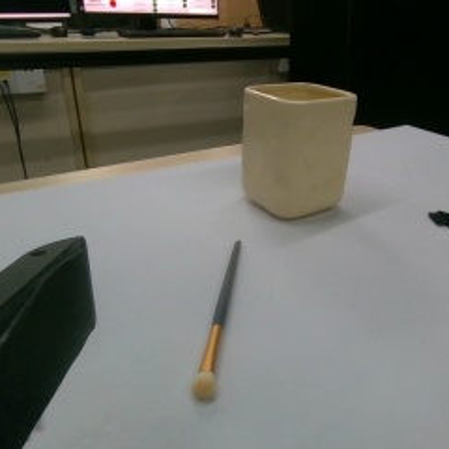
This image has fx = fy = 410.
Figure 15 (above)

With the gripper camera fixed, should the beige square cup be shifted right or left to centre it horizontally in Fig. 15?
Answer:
left
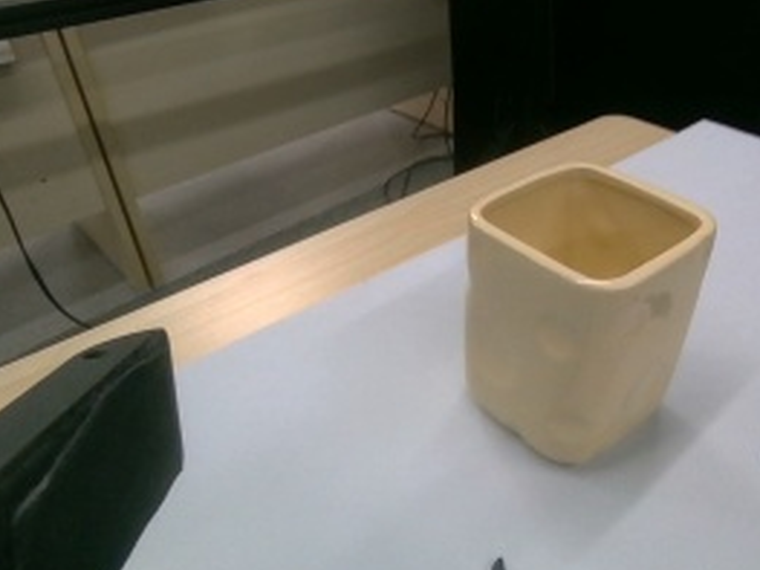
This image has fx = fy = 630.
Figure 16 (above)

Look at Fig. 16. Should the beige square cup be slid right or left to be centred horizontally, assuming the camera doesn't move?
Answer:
left
